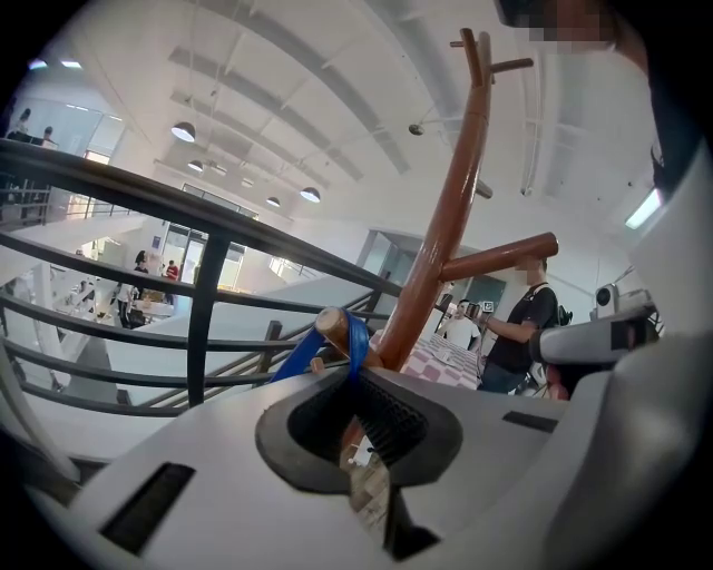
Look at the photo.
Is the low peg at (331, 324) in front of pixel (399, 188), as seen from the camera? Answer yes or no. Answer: Yes
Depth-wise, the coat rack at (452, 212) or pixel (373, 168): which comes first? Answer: The coat rack at (452, 212)
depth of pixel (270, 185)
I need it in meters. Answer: 4.84 m
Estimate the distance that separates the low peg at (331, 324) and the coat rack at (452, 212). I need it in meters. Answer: 0.13 m
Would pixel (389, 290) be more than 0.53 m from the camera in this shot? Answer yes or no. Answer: Yes
